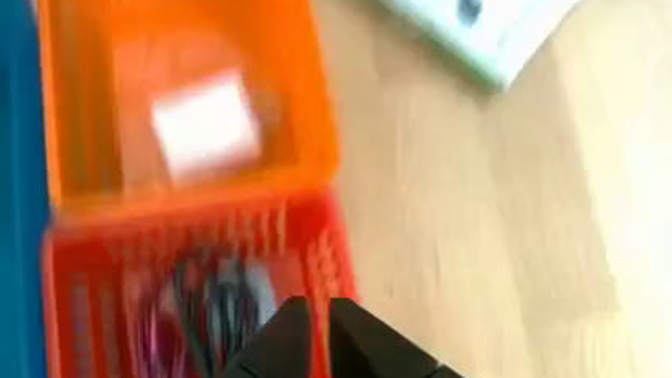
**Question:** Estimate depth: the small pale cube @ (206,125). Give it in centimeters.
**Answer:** Its depth is about 22.8 centimeters.

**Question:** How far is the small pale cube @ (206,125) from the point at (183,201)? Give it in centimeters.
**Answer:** Estimated: 5.1 centimeters.

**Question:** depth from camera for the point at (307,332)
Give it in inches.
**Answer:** It's about 3.3 inches away.

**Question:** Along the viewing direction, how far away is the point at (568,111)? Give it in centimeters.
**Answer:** The camera is 28.0 centimeters from the point at (568,111).

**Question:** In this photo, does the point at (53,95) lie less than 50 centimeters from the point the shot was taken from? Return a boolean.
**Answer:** true

